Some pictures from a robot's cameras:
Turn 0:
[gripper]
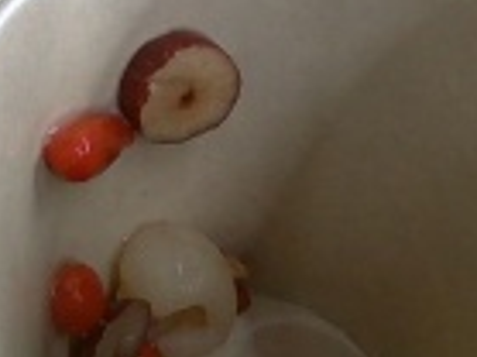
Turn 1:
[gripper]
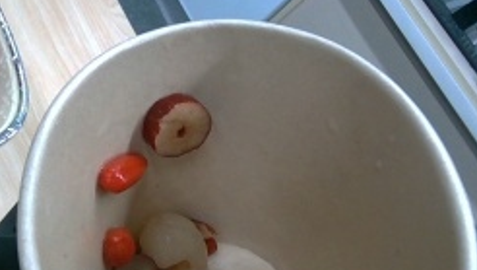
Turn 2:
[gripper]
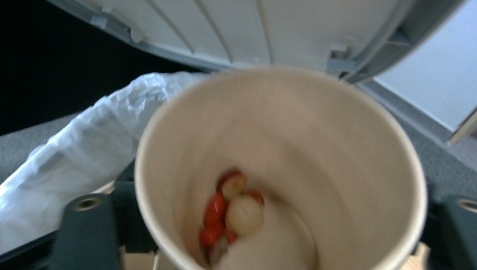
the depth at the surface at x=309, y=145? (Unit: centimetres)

11.8 cm

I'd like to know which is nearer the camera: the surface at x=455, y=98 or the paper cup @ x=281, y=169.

the paper cup @ x=281, y=169

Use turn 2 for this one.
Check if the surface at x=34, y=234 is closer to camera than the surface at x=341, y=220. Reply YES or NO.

NO

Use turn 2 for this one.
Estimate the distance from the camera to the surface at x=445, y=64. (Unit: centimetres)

114.1 cm

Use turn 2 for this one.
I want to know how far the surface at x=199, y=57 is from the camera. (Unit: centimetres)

20.3 cm

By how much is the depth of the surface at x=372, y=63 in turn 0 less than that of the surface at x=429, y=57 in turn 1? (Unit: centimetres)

114.5 cm

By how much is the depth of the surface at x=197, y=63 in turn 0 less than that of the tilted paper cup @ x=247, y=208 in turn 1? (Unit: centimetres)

3.9 cm

